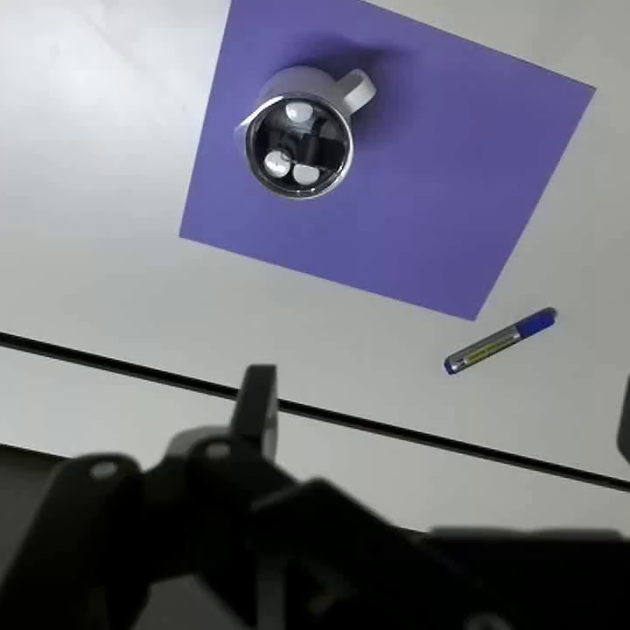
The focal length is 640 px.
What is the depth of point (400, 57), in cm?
55.5
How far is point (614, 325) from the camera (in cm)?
71.2
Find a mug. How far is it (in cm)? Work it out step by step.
Position in the image: (296, 132)
Edges: (278, 193), (319, 69)
Size in the image = sqrt((319 - 278)**2 + (193 - 69)**2) = 131 px
Physical size ~ 11.2 cm
Depth = focal length * physical size / size in the image = 640 * 11.2 / 131 = 54.7 cm
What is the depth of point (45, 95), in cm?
57.1
